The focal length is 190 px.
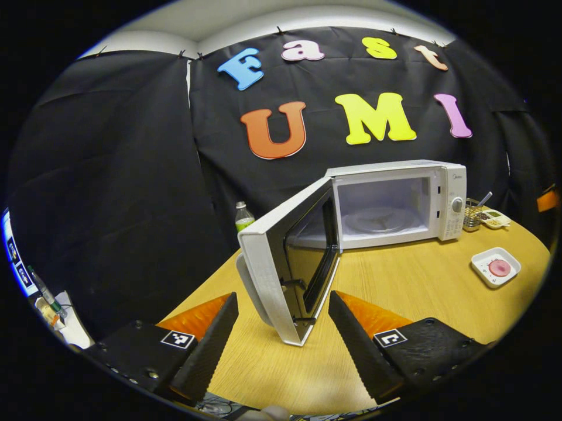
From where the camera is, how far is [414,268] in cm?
31.8

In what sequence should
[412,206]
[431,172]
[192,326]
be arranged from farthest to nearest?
[412,206]
[431,172]
[192,326]

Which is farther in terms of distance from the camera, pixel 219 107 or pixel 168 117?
pixel 219 107

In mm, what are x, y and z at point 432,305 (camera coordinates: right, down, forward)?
(260, 187, 201)

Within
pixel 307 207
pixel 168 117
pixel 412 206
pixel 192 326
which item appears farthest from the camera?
pixel 168 117

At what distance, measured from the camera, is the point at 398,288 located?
11.04 inches

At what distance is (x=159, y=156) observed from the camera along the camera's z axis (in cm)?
64.3

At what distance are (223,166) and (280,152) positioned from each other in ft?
0.868

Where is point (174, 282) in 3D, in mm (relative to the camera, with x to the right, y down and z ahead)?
(-478, 362, 681)

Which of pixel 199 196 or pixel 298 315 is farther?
pixel 199 196

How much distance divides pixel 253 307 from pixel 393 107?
97.6 centimetres

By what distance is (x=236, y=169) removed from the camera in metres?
0.803

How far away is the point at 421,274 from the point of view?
0.954 ft

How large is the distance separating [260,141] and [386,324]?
816 mm

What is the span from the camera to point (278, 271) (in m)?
0.165

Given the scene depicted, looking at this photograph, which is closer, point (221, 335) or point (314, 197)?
point (221, 335)

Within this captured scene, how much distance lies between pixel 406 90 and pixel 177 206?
47.76 inches

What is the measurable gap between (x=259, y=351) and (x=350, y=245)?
368 millimetres

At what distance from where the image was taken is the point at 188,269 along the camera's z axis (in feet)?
2.414

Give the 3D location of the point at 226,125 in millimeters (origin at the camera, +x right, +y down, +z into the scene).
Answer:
(-255, -451, 765)

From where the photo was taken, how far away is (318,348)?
0.659 feet

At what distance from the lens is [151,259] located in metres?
0.615

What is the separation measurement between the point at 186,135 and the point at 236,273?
0.718 m
